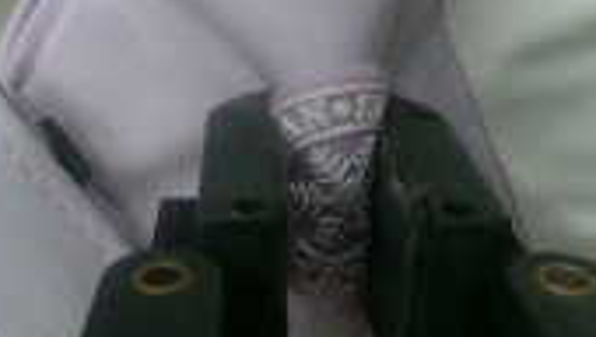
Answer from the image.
- lens-to-pixel (352, 201) distance: 0.096 m
- lens-to-pixel (303, 229) distance: 0.097 m
- lens-to-pixel (562, 75) distance: 0.117 m
- lens-to-pixel (96, 166) distance: 0.125 m
- lens-to-pixel (587, 286) distance: 0.073 m
- lens-to-pixel (404, 15) distance: 0.104 m
- depth to pixel (40, 247): 0.117 m
- d(pixel (303, 229), pixel (40, 247)): 0.046 m
